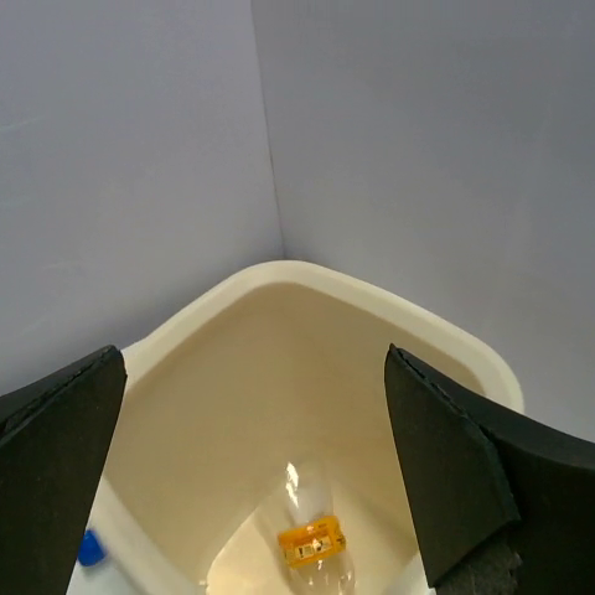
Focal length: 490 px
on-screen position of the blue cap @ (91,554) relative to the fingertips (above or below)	Below
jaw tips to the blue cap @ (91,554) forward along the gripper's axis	19 mm
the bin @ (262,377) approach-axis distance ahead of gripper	116 mm
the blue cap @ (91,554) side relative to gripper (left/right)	Left
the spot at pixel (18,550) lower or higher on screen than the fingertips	Lower
